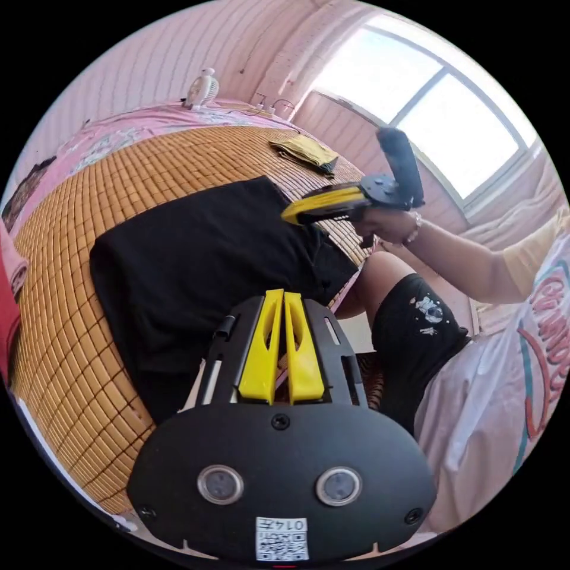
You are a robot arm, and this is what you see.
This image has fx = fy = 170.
(1) What's the depth of the spot at (182, 321) in this frame?
Solution: Approx. 0.182 m.
(2) What's the depth of the spot at (180, 398) in this frame?
Solution: Approx. 0.149 m.
(3) What's the depth of the spot at (347, 176) in this frame?
Solution: Approx. 0.630 m.
(4) What's the depth of the spot at (179, 309) in this frame?
Solution: Approx. 0.185 m.
(5) What's the depth of the spot at (186, 180) in this frame?
Solution: Approx. 0.285 m.
(6) What's the depth of the spot at (208, 254) in this frame?
Solution: Approx. 0.228 m.
